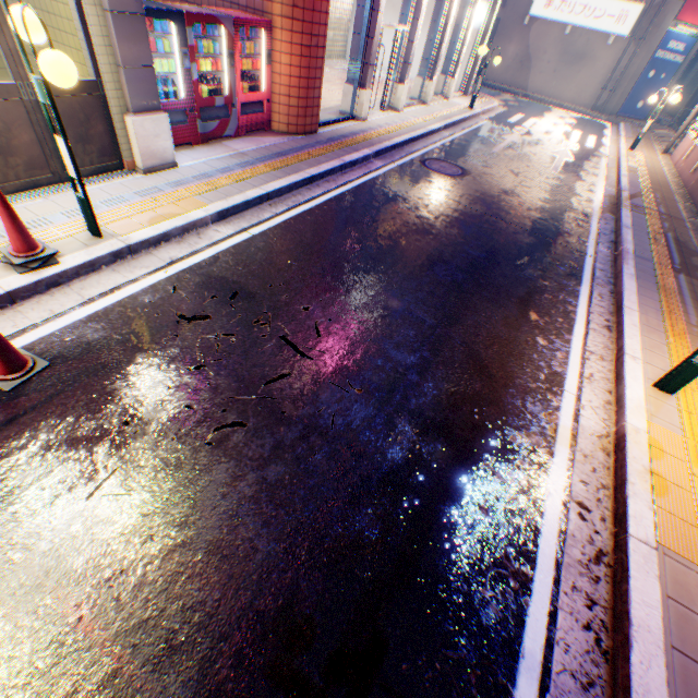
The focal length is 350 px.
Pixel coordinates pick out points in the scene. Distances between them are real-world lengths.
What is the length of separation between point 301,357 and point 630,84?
103 feet

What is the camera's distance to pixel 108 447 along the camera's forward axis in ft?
9.61

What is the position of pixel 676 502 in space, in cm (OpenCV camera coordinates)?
(305, 143, 325)

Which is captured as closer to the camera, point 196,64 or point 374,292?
point 374,292

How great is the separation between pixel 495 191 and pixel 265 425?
29.7 feet

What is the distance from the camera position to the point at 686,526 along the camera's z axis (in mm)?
3090

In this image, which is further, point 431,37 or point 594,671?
point 431,37

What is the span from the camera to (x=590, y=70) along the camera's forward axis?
22.9m

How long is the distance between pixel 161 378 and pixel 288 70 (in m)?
8.06

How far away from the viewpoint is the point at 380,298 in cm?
505

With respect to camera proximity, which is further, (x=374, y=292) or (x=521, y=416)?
(x=374, y=292)

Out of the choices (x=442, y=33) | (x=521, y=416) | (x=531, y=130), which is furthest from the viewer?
(x=531, y=130)

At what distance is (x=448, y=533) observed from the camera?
2.91 m

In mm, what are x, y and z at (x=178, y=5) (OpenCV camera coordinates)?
(-3120, -6269, 6379)

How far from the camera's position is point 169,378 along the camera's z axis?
3.50 meters

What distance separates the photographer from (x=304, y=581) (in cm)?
251

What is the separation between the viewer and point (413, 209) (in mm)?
7496

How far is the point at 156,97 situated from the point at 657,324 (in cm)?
873

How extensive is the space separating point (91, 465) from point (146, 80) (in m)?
5.79

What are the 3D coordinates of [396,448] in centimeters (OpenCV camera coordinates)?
(46, 97, 338)

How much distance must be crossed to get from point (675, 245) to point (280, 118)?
9.85 m

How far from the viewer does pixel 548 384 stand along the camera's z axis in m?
4.39

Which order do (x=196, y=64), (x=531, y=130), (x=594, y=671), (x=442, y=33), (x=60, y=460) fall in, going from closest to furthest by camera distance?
(x=594, y=671) → (x=60, y=460) → (x=196, y=64) → (x=442, y=33) → (x=531, y=130)
